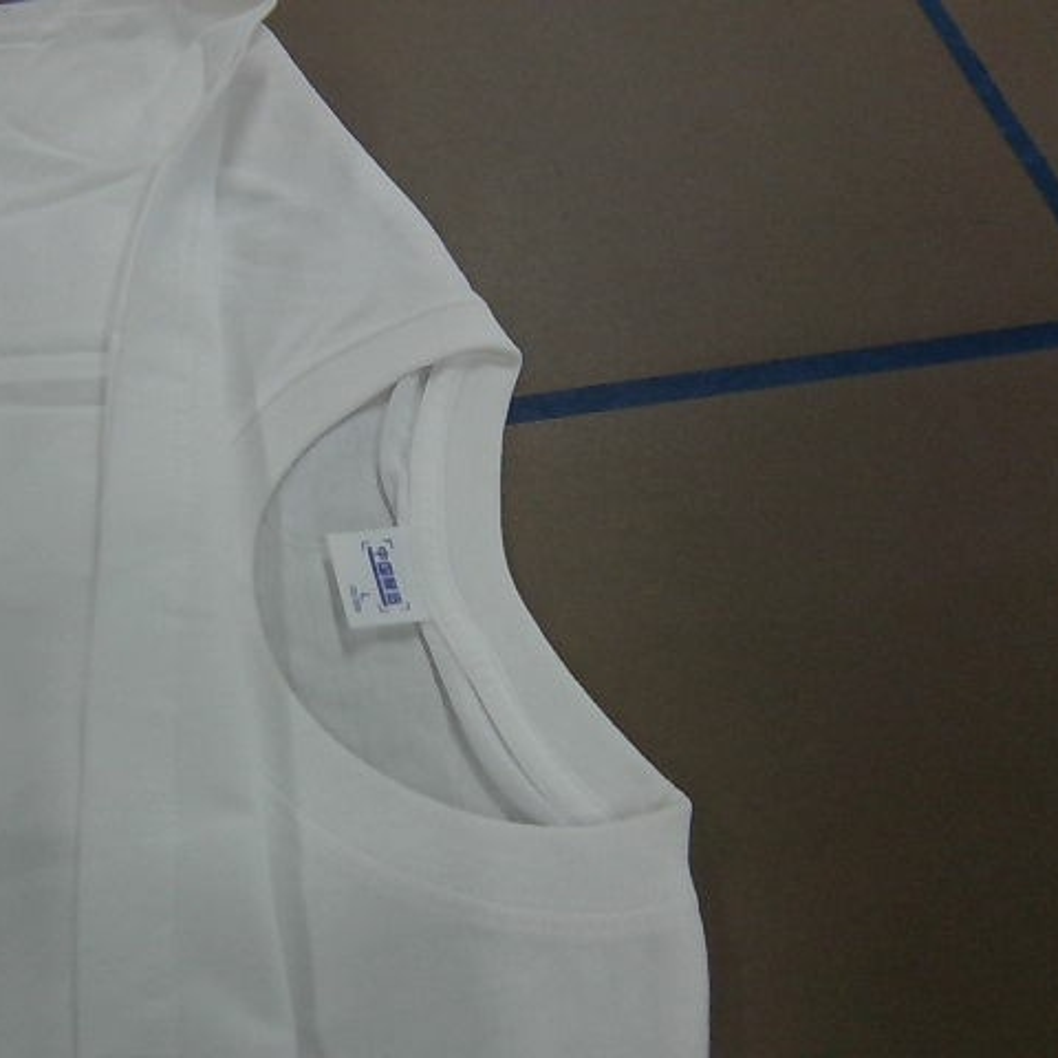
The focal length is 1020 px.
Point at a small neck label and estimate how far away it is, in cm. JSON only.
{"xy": [369, 560], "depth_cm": 29.2}
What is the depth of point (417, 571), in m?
0.291
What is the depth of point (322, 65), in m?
0.400
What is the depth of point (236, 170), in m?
0.370
